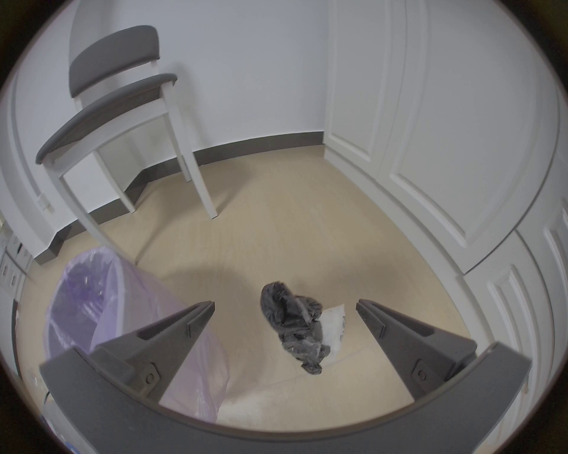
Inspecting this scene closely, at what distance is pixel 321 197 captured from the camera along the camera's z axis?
0.55 metres

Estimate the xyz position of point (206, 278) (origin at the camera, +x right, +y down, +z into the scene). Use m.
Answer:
(-0.196, 0.132, 0.354)

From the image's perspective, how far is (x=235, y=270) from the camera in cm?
37.1

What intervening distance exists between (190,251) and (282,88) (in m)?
0.87

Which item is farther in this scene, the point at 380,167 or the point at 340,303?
the point at 380,167

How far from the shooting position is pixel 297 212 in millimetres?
505

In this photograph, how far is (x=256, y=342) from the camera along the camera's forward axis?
0.26m

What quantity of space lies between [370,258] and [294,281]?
21.7cm

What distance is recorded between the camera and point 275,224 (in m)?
0.47

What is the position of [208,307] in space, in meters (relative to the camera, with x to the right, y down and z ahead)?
(-0.044, 0.048, 0.079)

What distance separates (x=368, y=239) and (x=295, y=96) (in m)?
0.81

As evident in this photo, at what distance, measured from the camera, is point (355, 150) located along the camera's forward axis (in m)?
0.53

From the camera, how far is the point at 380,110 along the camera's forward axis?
0.35 m

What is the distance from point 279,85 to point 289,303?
0.94m

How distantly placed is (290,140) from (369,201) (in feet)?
2.02

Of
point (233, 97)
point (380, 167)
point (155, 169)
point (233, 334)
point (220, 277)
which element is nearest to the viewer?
point (233, 334)

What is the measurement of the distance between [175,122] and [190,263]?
36.5 centimetres

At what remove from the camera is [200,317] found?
0.231ft

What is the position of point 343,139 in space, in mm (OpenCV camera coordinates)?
(252, -373, 573)

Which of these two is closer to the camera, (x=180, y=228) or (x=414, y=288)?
(x=414, y=288)

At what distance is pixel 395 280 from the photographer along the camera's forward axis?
1.081 ft

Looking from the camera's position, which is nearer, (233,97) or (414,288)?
(414,288)

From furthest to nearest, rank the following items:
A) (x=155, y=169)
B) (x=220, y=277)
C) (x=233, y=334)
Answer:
(x=155, y=169) > (x=220, y=277) > (x=233, y=334)
